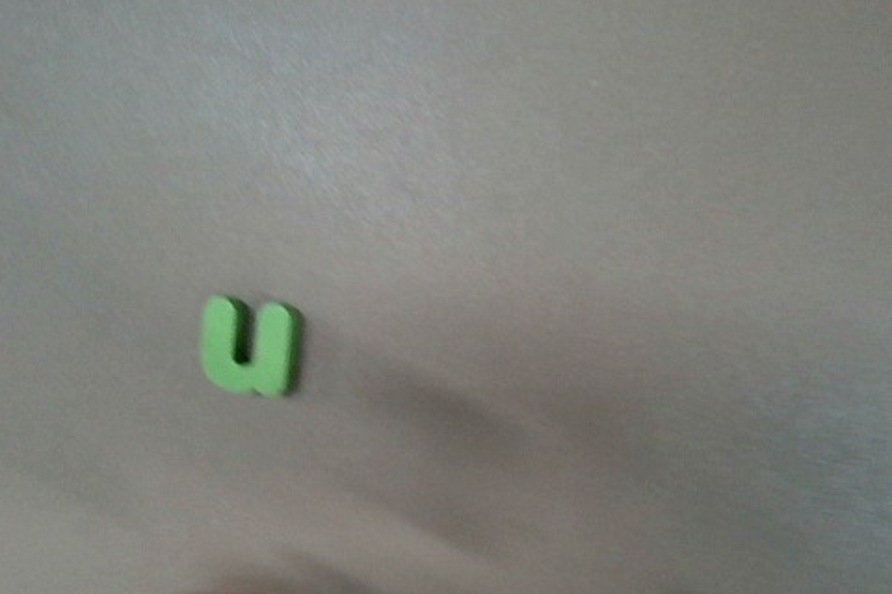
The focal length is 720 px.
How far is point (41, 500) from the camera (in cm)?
20.7
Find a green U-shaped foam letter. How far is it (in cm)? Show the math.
Location: (261, 366)
Edges: (202, 342), (298, 352)
Size in the image = √((298 − 202)² + (352 − 342)²) = 97 px
Real size ≈ 2.5 cm
Depth = focal length × real size / size in the image = 720 × 2.5 / 97 = 18.6 cm
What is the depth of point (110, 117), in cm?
18.8
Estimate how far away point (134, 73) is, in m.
0.185
